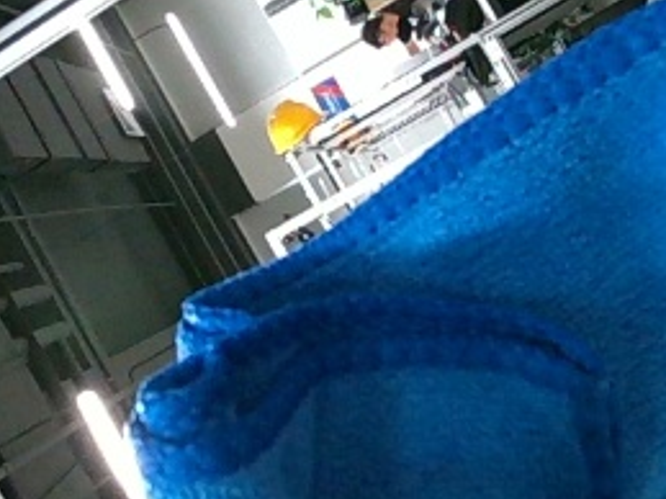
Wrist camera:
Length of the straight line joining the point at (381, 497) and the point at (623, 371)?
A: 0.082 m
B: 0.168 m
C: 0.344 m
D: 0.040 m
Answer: D
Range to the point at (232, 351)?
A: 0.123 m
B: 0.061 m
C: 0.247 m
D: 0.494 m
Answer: A
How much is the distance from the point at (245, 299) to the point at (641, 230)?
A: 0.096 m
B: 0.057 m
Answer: B
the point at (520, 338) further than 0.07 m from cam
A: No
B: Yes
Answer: B
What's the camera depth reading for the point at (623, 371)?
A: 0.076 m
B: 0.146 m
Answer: B
